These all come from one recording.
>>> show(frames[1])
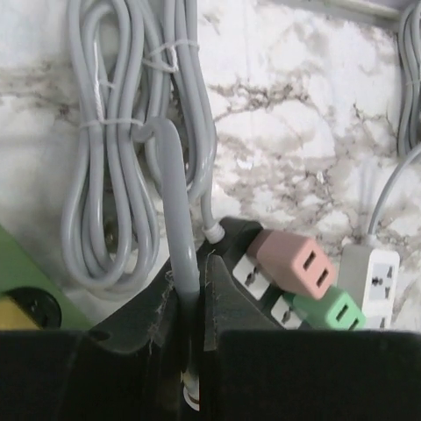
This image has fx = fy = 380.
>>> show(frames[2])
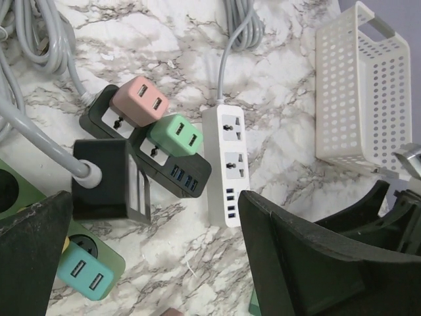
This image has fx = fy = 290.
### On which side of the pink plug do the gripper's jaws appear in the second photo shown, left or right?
Right

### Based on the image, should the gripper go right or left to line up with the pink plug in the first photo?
Right

